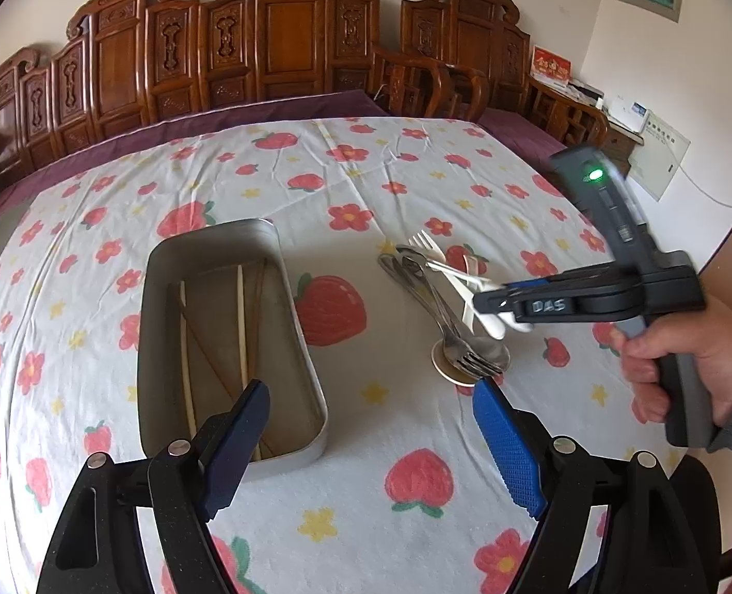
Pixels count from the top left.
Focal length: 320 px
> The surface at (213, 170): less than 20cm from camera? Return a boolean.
false
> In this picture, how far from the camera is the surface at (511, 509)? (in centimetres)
about 18.1cm
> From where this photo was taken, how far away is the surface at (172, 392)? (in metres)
about 0.210m
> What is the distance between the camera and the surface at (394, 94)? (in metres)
about 0.910m
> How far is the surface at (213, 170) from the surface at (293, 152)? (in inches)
about 5.3in
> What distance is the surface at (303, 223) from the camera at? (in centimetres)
about 35.9cm
